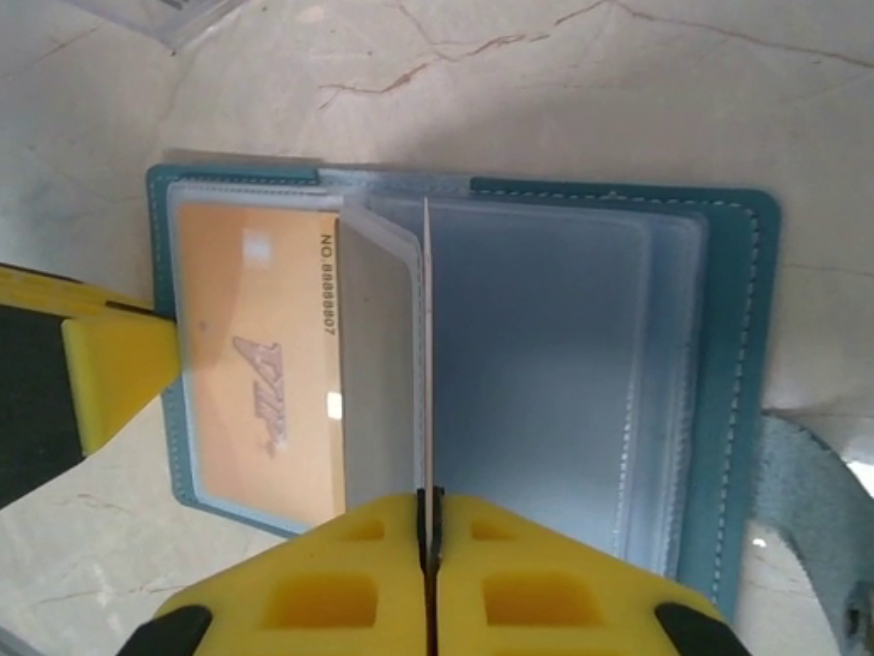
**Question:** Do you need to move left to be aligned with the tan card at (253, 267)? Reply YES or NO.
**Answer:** YES

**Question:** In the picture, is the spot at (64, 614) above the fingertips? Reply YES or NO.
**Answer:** NO

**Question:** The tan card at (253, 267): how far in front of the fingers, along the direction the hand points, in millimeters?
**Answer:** 87mm

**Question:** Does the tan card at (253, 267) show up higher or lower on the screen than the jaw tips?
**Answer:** higher

